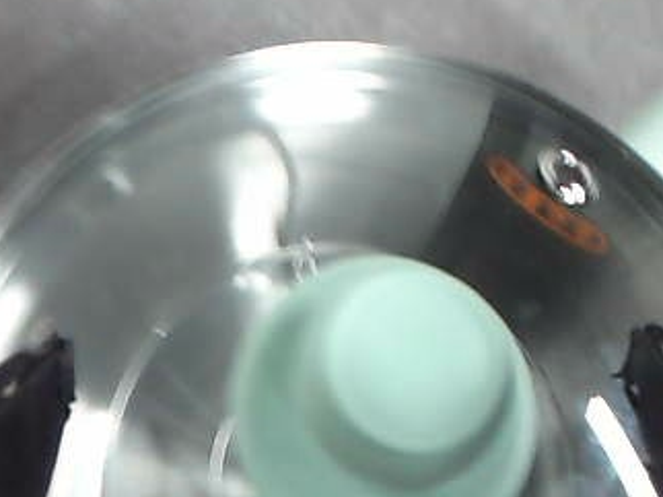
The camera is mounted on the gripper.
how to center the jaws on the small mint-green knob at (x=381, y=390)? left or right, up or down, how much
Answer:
Right by 3 mm; down by 8 mm.
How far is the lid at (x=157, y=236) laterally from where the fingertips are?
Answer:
Left by 42 mm.
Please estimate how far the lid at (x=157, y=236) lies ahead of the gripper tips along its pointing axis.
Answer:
Approx. 71 mm.
